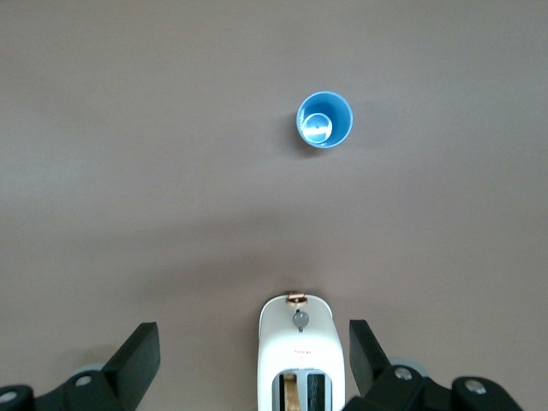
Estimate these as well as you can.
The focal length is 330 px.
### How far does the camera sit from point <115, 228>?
around 628 millimeters

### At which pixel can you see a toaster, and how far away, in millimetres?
<295, 360>, 480 millimeters

